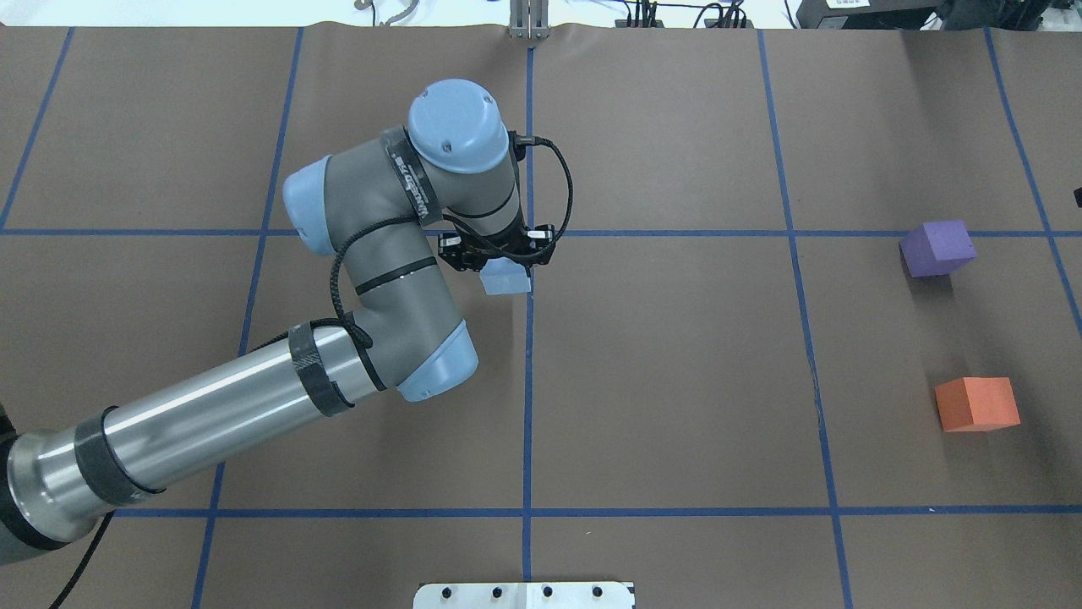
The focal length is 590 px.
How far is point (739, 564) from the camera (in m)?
0.738
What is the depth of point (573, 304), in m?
0.860
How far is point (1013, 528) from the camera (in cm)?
76.2
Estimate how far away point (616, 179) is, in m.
0.937
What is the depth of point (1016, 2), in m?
1.160
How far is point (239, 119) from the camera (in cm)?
96.9
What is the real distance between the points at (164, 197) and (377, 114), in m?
0.350
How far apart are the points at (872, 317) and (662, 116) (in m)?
0.450
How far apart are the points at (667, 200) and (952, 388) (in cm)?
46.4
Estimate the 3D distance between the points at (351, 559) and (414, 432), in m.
0.170
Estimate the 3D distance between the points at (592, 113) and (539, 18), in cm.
18.9
